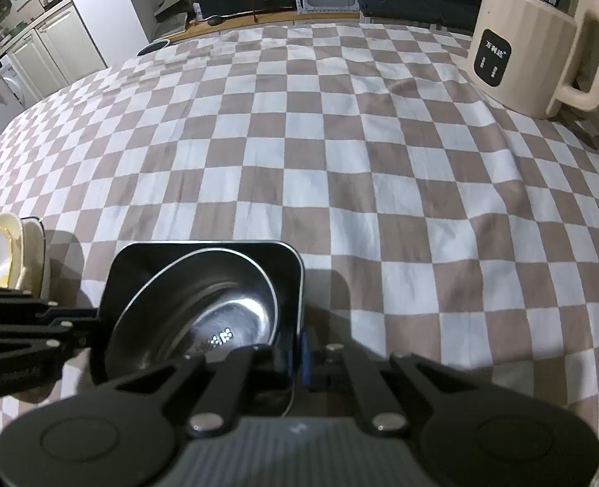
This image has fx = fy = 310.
[request] How far does the camera sit from the spot at pixel <413, 56>?
[reply] 35.0 centimeters
[request] Judging by depth only, is the spot at pixel <456, 140> nearer to the viewer than the spot at pixel <249, 40>? True or false?
[reply] true
[request] Report the point-to-point distance between the spot at pixel <413, 56> and the spot at pixel <158, 295>.
[reply] 41.8 centimeters
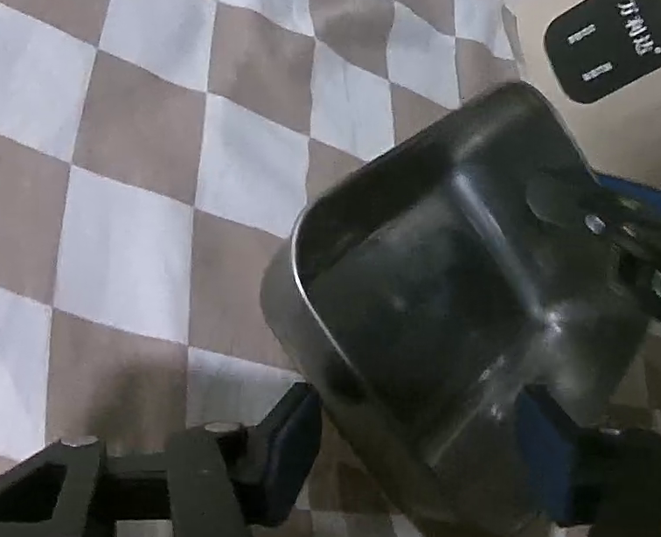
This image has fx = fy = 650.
[request] How far does the camera sit from the spot at pixel <142, 278>?
[reply] 17.6 centimeters
[request] Judging by depth only, is the spot at pixel <473, 54> nearer to the viewer than the spot at pixel <657, 488>? True or false?
[reply] false
[request] Report the point-to-point distance between the spot at pixel <633, 461> and the spot at pixel <657, 488>.
[reply] 1.0 centimeters
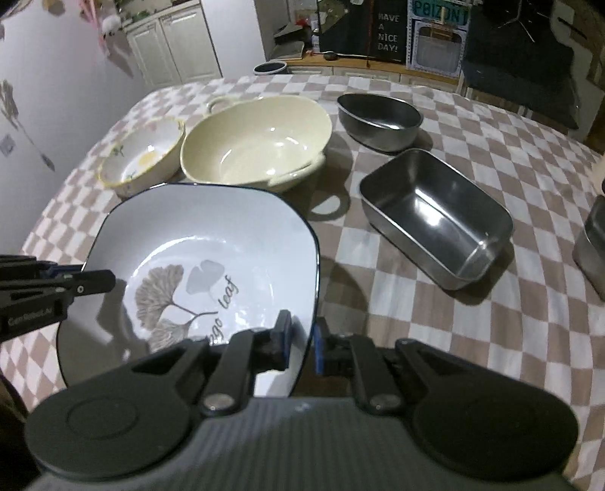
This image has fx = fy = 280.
[request] How far does the camera sit from the spot at pixel <238, 156>?
[reply] 35.2 centimeters
[request] Judging by depth only, is the spot at pixel <344, 32> nearer to the viewer than the spot at pixel <283, 85>? True or false?
[reply] false
[request] Report the point-to-point distance between the spot at pixel <238, 156> and the spot at pixel <283, 85>.
[reply] 22.2 centimeters
